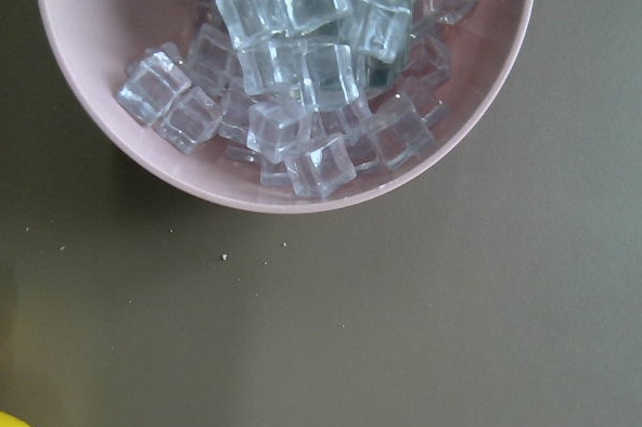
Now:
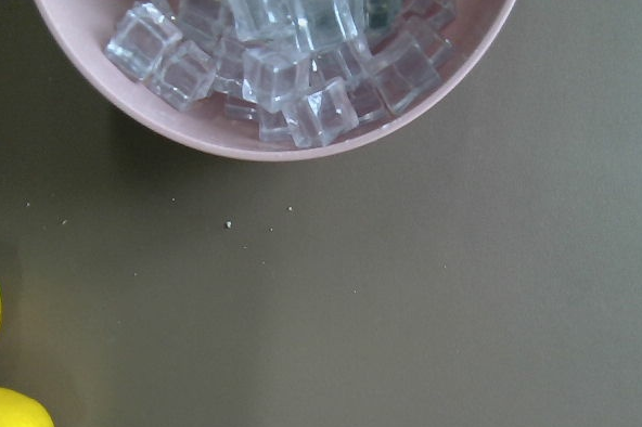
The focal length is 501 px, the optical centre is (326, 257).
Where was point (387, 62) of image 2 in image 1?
[386, 123]
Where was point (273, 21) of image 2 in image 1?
[280, 80]
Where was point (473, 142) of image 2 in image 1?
[461, 189]
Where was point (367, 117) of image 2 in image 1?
[363, 167]
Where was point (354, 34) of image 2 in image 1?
[355, 95]
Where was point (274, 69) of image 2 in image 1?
[279, 126]
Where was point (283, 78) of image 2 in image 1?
[287, 132]
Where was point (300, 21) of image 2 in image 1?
[306, 80]
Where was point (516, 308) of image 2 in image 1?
[497, 347]
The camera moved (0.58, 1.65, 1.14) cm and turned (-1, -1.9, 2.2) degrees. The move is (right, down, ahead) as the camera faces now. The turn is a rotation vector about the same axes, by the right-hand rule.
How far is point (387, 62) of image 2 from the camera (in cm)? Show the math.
Same point in image 1: (386, 123)
Lens distortion: small
With the camera's turn undone = (386, 123) rotated by (1, 1.9, -2.2) degrees = (398, 110)
Shift in y = 110 - 62 = 48 px
Pixels from centre = 110 - 257 = -147 px
Depth = (focal length * move down - pixels from centre * move ahead) / shift = (501 * 1.65 - (-147) * 1.14) / 48 = (826.65 - (-167.58)) / 48 = 994.23 / 48 = 20.7 cm
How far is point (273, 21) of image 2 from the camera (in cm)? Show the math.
Same point in image 1: (280, 80)
Lens distortion: small
With the camera's turn undone = (280, 80) rotated by (1, 1.9, -2.2) degrees = (290, 72)
Shift in y = 72 - 21 = 51 px
Pixels from centre = 72 - 257 = -185 px
Depth = (focal length * move down - pixels from centre * move ahead) / shift = (501 * 1.65 - (-185) * 1.14) / 51 = (826.65 - (-210.9)) / 51 = 1037.55 / 51 = 20.3 cm
